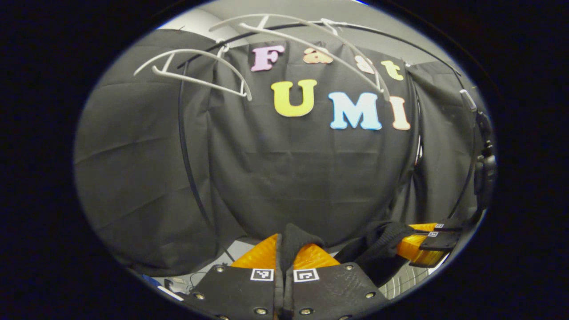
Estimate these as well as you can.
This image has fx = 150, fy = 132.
(1) Depth estimate for pixel (263, 253), please. (Unit: inches)
Solution: 3.3
(2) How far does pixel (265, 254) lie from the point of view of this shot in inches?
Solution: 3.3
